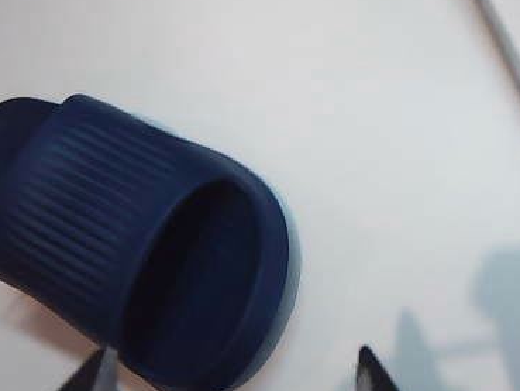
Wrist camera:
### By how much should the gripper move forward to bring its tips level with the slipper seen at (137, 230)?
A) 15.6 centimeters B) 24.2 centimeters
A

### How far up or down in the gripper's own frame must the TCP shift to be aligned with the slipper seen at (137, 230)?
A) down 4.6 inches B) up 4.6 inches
A

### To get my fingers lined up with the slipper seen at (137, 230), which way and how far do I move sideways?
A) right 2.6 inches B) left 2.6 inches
B

